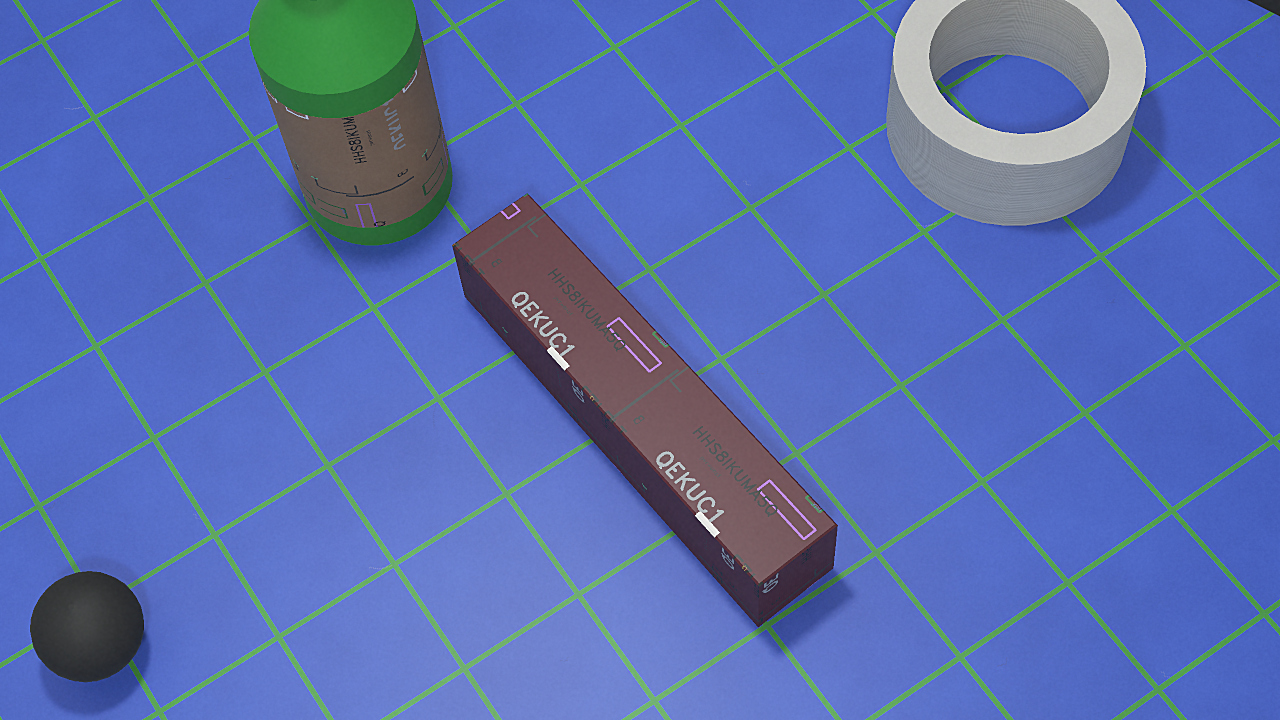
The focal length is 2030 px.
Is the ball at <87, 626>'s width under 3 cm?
no
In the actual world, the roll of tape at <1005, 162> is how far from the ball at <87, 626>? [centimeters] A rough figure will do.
41 cm
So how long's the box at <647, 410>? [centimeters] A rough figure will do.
20 cm
